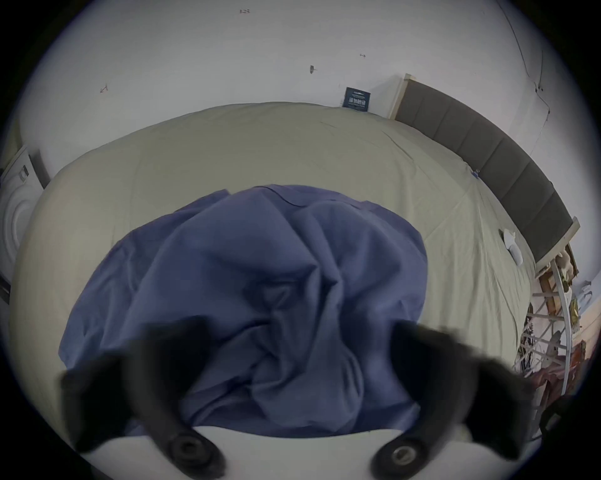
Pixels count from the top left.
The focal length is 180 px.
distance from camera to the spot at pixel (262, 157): 28.8 cm
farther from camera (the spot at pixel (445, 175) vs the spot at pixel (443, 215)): The spot at pixel (445, 175)
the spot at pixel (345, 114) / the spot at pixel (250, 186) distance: 63.6 cm
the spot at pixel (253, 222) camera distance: 11.2 cm
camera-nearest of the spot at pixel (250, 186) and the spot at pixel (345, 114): The spot at pixel (250, 186)
